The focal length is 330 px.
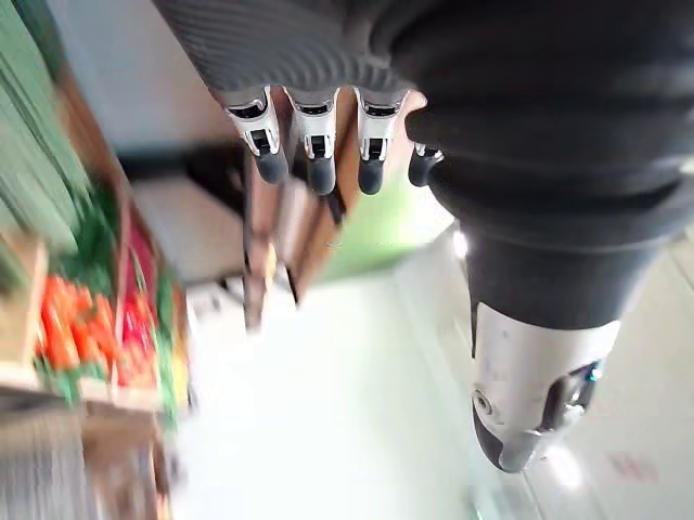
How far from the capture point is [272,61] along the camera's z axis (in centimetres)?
7.8

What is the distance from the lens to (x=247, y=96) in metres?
0.10

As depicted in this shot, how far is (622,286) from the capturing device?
0.221 ft

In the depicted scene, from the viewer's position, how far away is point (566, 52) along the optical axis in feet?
0.15

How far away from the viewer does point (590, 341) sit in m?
0.07

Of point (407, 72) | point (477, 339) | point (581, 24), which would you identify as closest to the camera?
point (581, 24)

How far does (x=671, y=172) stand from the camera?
53 millimetres

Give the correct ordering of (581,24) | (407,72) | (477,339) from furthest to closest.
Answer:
(477,339), (407,72), (581,24)

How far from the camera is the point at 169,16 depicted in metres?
0.07

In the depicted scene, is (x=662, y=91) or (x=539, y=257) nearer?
(x=662, y=91)

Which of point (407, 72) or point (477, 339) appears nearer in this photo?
point (407, 72)

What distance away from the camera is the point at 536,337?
0.253 feet

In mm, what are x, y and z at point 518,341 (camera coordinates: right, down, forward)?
(40, 17, 80)

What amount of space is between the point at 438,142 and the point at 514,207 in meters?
0.02

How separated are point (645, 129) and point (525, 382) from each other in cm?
6.3

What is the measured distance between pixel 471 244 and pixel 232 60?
0.237ft

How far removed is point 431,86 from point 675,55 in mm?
34

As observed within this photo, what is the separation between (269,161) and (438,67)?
0.12 m

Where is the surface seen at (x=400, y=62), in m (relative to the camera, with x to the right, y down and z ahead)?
(0.009, -0.040, 0.062)

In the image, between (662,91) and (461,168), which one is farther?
(461,168)

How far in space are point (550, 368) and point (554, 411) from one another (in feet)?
0.05

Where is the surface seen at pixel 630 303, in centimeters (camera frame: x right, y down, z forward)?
(6.1, 0.7, 7.3)

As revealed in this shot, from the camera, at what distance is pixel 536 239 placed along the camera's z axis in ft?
0.21
